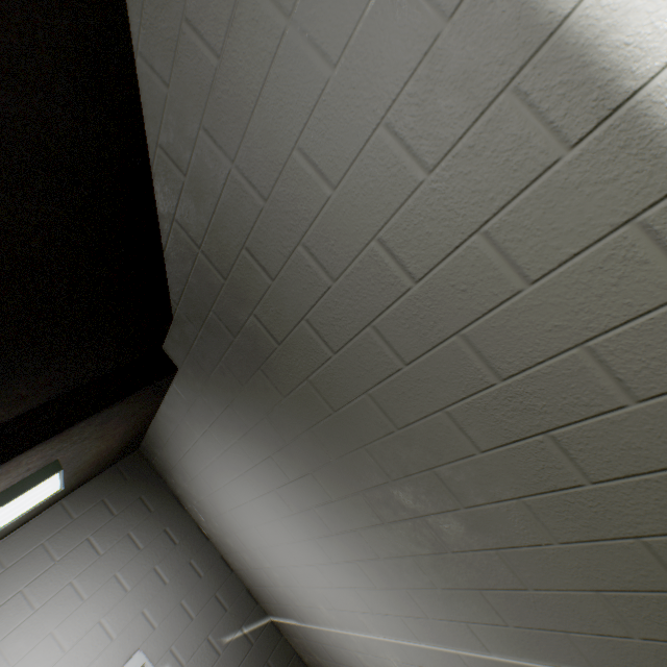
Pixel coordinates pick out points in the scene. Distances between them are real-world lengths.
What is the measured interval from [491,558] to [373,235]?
1.14 metres

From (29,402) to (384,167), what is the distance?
1.64 meters

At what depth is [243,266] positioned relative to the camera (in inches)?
48.3

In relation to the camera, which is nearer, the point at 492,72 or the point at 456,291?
the point at 492,72

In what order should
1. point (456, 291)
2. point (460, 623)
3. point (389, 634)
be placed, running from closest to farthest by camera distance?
point (456, 291)
point (460, 623)
point (389, 634)

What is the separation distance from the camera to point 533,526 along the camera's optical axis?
99 centimetres

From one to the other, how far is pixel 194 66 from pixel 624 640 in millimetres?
2105

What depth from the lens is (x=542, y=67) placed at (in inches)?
23.0

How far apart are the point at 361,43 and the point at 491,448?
1.06m

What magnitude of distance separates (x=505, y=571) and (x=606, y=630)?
277 millimetres

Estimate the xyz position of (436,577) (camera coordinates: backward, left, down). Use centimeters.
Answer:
(-134, -41, 98)

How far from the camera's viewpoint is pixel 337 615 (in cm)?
204

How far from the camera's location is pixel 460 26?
0.62 m

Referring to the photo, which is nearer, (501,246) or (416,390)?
(501,246)

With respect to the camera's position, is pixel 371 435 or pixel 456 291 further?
pixel 371 435

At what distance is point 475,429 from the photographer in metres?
0.96

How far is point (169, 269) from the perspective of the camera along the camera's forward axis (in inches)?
59.4

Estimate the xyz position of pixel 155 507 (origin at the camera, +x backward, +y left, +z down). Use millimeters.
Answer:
(-2793, 1488, 1453)

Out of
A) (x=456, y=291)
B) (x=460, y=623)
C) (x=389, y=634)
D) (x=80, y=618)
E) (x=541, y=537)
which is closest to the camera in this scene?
(x=456, y=291)

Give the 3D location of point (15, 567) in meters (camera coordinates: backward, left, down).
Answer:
(-2.22, 2.12, 1.56)

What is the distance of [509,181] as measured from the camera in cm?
68

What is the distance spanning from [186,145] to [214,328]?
2.37ft

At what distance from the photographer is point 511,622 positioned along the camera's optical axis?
1207 mm
